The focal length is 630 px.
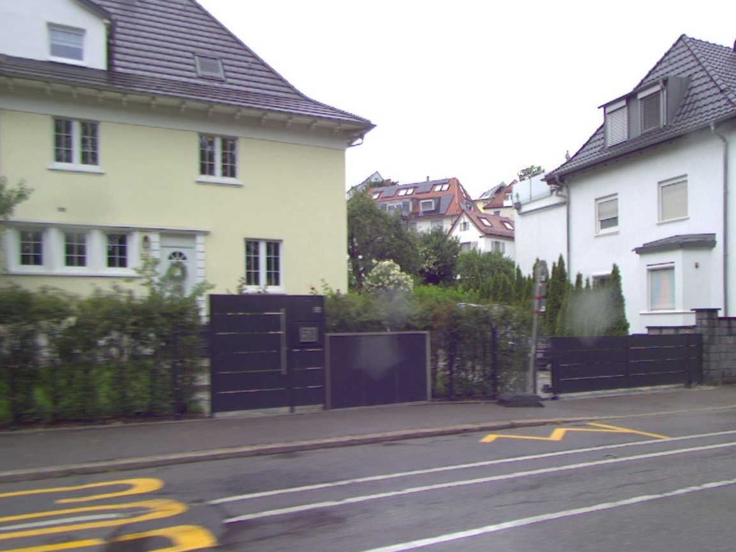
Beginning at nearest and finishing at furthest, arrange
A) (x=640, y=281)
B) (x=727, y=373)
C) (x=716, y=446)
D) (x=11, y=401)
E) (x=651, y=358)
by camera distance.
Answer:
1. (x=716, y=446)
2. (x=11, y=401)
3. (x=651, y=358)
4. (x=727, y=373)
5. (x=640, y=281)

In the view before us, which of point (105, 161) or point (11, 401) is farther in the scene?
point (105, 161)

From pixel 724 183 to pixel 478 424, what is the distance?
14.1 metres

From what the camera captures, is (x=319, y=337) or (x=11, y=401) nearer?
(x=11, y=401)

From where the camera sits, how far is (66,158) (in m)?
17.1

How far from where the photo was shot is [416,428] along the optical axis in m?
8.79

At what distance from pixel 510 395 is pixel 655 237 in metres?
12.5

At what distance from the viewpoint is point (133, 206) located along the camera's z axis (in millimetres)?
17484

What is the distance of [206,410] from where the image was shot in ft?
31.4

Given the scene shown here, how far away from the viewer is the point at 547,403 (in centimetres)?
1114

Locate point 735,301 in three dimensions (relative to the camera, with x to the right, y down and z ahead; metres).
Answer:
(10.99, 0.73, 18.33)

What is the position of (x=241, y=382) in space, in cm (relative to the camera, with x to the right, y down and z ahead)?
(-193, 157, 968)

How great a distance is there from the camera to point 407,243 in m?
29.1

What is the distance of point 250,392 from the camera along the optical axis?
9.78 meters

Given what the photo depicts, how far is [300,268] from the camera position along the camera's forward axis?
759 inches

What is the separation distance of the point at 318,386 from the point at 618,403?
574cm

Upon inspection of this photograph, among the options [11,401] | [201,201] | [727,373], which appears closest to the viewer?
[11,401]

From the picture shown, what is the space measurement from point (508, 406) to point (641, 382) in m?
5.74

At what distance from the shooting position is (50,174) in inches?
661

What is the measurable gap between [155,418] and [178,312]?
1.60 meters

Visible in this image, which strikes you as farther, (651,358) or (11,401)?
(651,358)

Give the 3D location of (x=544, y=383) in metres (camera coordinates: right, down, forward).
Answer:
(3.69, 2.16, 12.88)

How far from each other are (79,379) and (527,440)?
6.17 meters
